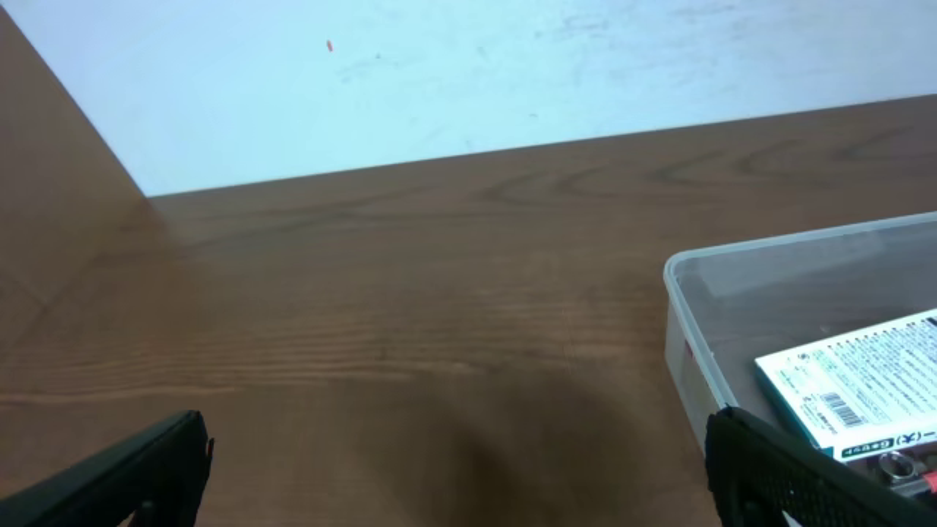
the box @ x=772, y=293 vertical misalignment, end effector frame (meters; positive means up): -0.10
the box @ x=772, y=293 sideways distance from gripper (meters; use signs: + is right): 0.22
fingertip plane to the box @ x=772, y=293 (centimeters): 23
